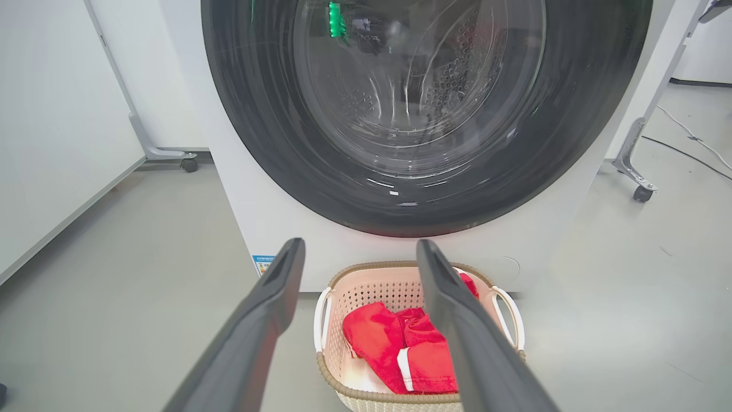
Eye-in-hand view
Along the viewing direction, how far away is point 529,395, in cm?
5.3
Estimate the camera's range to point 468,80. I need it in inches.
14.8
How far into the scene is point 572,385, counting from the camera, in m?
0.451
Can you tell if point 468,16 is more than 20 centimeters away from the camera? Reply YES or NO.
YES
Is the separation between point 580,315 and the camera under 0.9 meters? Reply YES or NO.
YES
